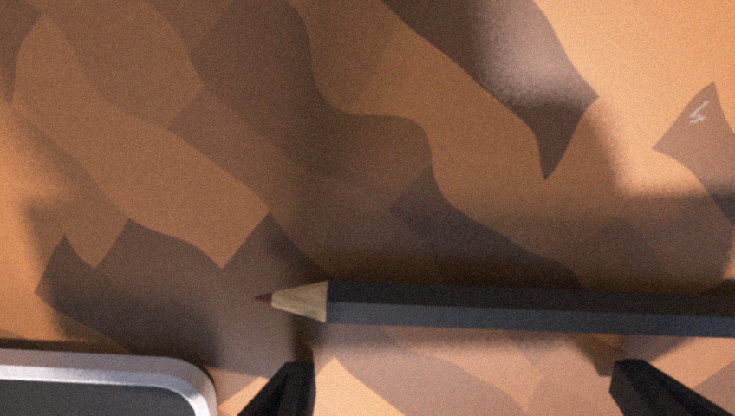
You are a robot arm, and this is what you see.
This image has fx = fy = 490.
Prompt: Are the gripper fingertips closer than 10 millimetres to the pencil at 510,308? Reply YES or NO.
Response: NO

